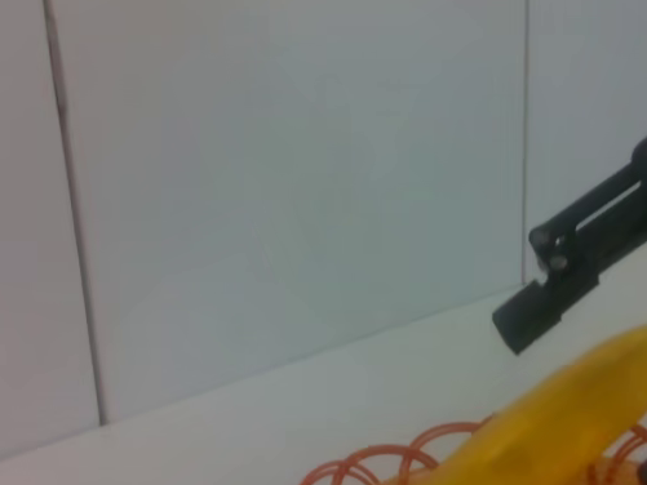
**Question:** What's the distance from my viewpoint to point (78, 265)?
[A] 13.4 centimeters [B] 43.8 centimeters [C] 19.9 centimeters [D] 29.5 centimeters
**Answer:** [B] 43.8 centimeters

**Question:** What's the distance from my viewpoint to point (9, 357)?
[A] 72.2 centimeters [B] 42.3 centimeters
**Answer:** [B] 42.3 centimeters

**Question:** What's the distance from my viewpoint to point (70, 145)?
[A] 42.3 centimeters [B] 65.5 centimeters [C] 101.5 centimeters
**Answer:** [A] 42.3 centimeters

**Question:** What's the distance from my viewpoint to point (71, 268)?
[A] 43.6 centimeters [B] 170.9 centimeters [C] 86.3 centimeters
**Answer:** [A] 43.6 centimeters

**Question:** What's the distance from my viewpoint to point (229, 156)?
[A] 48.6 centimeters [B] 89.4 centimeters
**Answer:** [A] 48.6 centimeters

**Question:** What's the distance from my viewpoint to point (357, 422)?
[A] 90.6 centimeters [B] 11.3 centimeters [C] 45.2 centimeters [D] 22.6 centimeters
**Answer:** [C] 45.2 centimeters

